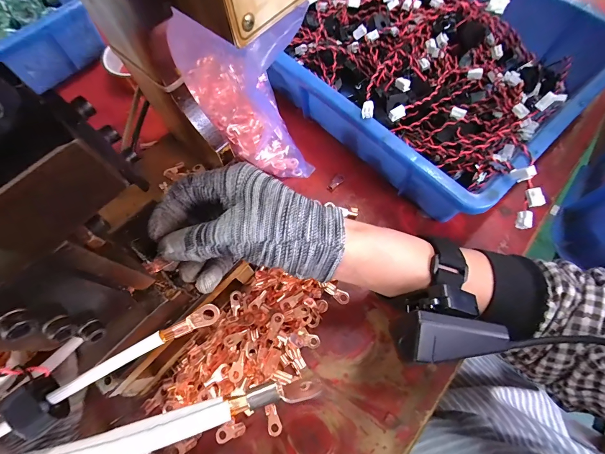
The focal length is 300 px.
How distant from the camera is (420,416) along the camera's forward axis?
0.252 m

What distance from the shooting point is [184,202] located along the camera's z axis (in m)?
0.204

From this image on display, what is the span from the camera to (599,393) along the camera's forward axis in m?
0.201

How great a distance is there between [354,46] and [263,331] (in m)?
0.344

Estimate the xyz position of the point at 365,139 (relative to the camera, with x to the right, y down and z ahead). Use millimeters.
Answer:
(62, -85, 295)

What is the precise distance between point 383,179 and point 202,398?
0.912ft

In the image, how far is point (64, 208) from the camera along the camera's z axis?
0.106 meters

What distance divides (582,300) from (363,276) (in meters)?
0.151

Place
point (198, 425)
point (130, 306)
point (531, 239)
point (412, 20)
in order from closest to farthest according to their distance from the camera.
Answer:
point (198, 425), point (130, 306), point (531, 239), point (412, 20)

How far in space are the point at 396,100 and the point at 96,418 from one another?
40.9 centimetres

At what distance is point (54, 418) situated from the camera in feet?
0.473

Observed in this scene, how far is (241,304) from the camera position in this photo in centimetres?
28.2

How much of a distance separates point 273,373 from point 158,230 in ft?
0.523

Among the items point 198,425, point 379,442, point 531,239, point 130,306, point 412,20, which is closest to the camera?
point 198,425

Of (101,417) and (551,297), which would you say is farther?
(101,417)

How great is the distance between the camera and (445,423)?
14.51 inches

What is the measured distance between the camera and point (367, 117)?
0.275m

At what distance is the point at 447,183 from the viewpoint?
251 millimetres

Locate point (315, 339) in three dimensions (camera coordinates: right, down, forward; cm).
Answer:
(1.2, 10.4, 27.8)

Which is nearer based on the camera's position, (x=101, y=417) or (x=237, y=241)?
(x=237, y=241)

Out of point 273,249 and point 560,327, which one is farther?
point 560,327

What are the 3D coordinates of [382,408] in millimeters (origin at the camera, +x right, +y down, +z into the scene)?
(68, 154, 255)

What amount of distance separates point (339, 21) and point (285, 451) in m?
0.482
